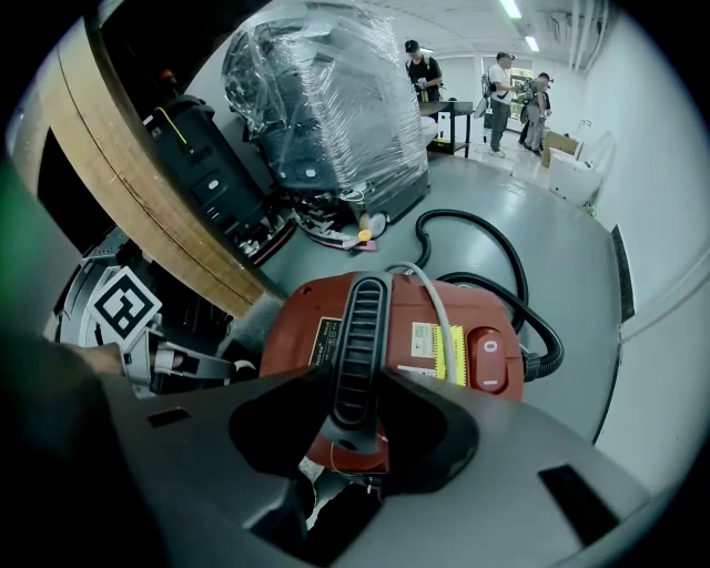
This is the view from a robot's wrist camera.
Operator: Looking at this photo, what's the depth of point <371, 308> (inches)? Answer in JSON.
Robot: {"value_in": 4.6}
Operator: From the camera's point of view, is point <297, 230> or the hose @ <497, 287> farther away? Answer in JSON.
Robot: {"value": "point <297, 230>"}
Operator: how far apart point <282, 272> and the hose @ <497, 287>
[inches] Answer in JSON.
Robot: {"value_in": 39.1}
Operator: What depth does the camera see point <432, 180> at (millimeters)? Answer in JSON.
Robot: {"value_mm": 1039}
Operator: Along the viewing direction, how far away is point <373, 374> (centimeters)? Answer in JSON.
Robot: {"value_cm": 9.6}
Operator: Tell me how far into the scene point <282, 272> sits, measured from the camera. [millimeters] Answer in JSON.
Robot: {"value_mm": 890}
